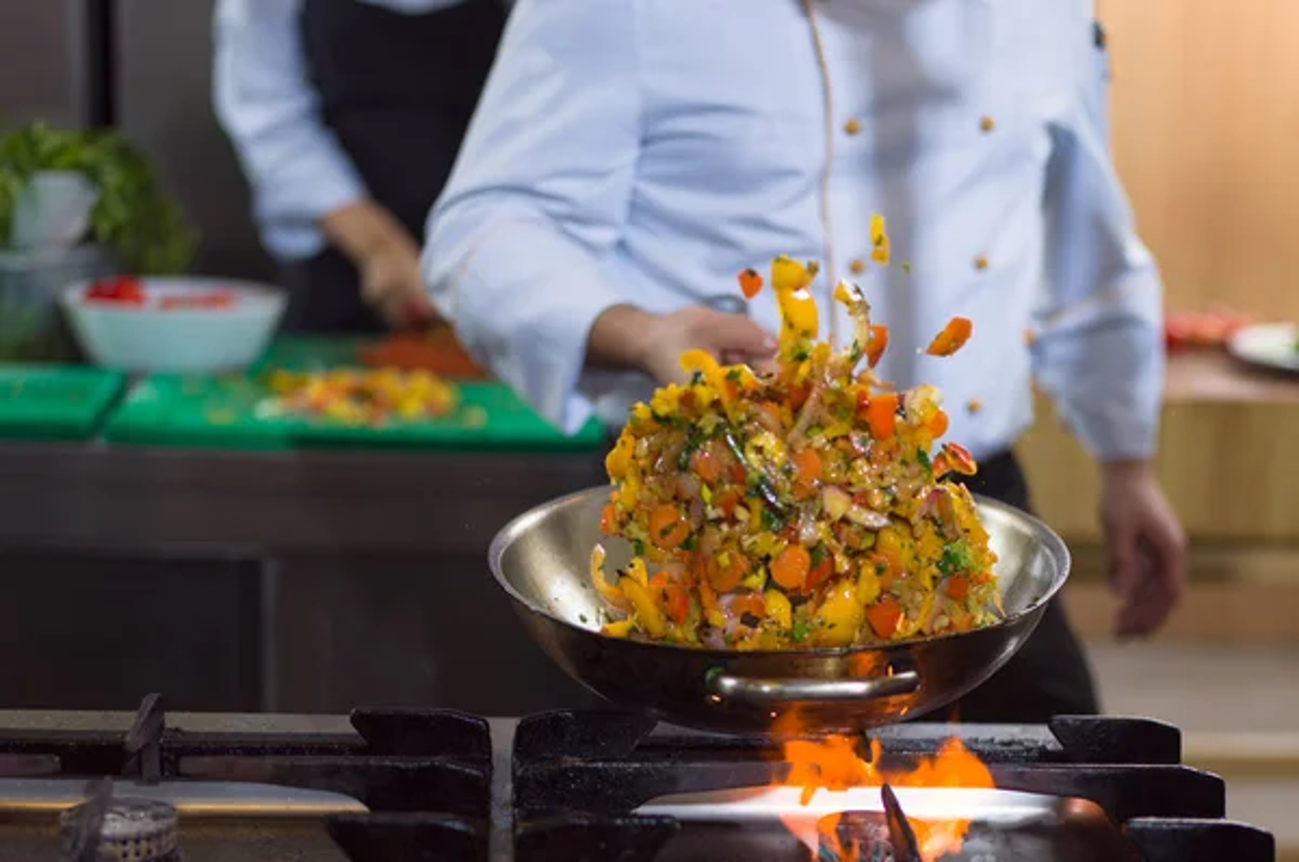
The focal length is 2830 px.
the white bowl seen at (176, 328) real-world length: 0.21 metres.
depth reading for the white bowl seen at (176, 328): 2.91 metres.
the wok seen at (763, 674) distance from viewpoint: 1.53 metres.
